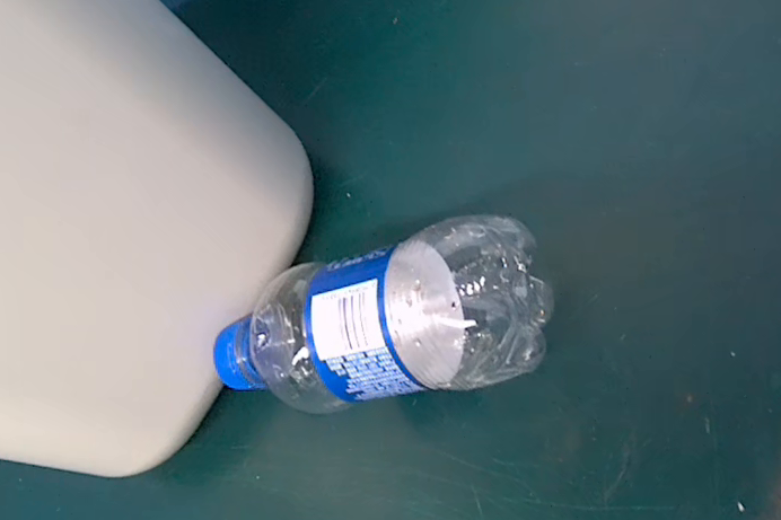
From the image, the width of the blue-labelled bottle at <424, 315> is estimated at 5.2 cm.
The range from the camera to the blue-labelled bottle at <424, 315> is 27.6 cm.
